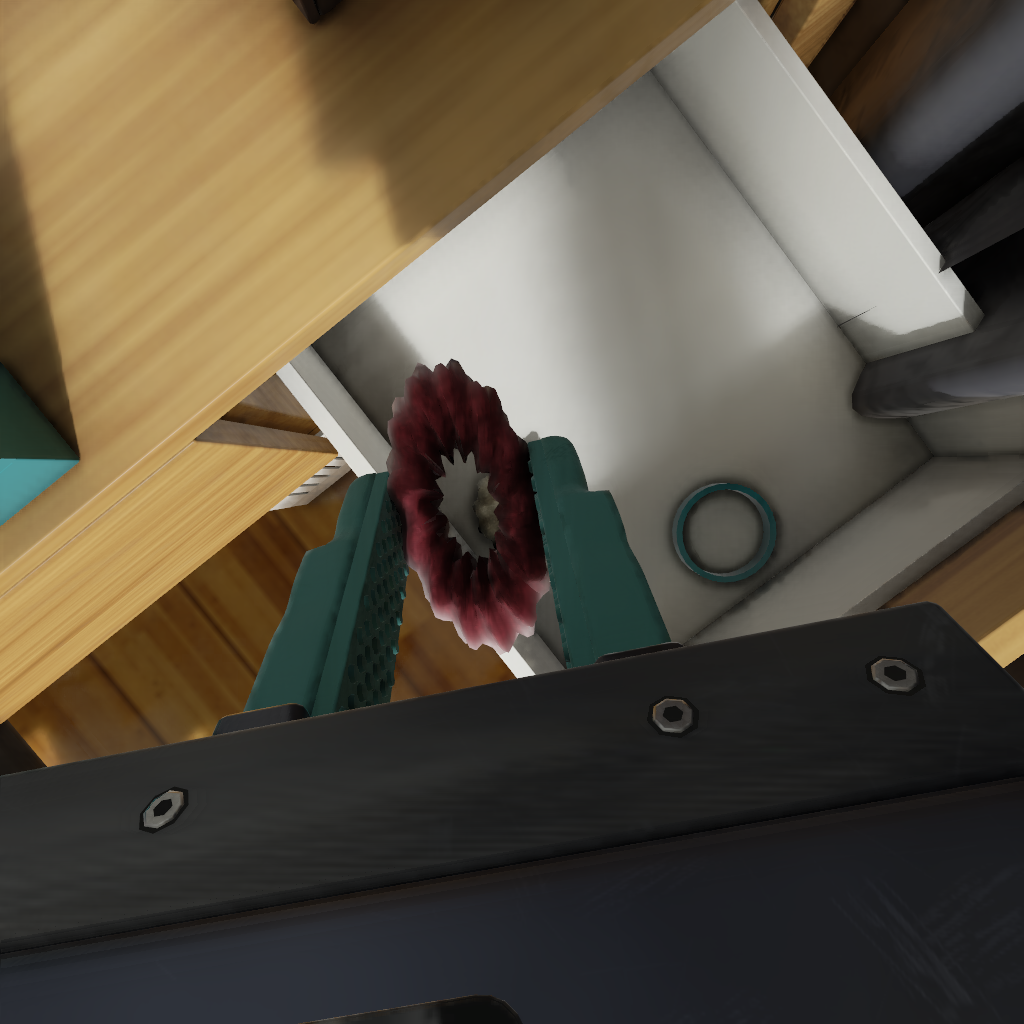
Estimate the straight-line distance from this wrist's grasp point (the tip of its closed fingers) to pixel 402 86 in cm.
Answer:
17.9

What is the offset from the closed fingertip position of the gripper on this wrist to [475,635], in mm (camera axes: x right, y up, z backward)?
(2, -34, 9)

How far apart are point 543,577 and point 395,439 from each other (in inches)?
1.80

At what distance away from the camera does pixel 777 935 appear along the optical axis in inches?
1.63

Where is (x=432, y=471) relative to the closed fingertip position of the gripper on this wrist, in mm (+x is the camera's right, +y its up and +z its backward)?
(-8, 4, 7)

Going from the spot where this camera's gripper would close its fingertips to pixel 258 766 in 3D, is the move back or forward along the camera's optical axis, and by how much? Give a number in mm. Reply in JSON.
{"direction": "back", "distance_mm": 89}

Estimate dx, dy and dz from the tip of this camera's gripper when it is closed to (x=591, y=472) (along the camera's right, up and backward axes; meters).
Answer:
(0.067, 0.022, -0.280)

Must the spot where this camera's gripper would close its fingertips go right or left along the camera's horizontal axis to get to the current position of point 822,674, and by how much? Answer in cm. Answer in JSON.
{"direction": "right", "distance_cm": 4.1}

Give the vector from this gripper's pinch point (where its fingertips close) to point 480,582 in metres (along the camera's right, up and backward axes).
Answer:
(0.004, -0.022, 0.010)

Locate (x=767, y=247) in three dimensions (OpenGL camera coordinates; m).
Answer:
(0.174, 0.180, -0.421)

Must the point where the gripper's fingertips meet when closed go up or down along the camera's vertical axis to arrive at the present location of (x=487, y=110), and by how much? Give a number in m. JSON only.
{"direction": "up", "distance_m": 0.147}

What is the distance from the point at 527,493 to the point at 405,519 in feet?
0.095

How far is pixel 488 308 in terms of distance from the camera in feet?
1.397

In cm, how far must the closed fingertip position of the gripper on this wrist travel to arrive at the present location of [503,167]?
15.3

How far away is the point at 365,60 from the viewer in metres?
0.234

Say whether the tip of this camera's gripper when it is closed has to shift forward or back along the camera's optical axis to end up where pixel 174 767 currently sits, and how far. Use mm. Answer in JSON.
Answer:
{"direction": "back", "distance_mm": 87}

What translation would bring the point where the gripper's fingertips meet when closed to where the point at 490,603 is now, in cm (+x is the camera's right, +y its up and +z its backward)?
(0.6, -2.6, 1.0)

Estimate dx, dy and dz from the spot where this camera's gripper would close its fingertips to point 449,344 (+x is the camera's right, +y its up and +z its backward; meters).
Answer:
(-0.032, 0.111, -0.275)

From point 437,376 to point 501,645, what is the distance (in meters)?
0.063

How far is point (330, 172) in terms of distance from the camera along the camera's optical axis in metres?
0.237
